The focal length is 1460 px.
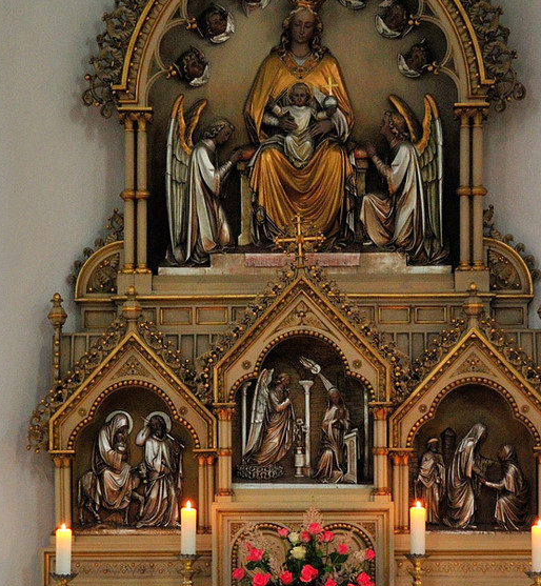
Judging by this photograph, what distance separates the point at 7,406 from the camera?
845 centimetres

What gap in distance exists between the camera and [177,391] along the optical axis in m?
8.30

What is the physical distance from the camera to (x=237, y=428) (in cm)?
853

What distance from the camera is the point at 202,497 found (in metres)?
8.32

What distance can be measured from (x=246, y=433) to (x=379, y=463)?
2.70 feet

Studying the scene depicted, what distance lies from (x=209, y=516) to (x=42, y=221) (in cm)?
207

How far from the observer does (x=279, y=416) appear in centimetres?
844

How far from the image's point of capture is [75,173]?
29.5 ft

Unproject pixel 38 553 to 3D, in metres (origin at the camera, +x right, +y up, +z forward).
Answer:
(-1.35, -1.52, 8.54)

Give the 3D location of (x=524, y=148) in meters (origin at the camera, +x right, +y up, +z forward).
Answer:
(1.54, 0.87, 8.82)

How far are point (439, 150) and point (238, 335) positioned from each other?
5.48ft

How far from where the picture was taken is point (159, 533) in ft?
27.3

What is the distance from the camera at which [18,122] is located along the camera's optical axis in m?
8.79

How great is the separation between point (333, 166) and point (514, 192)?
112cm

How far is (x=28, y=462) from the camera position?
28.2ft

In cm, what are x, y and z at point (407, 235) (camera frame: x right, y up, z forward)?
(81, 34, 866)

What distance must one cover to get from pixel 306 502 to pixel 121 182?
2.35 metres

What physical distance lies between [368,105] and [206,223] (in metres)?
1.25
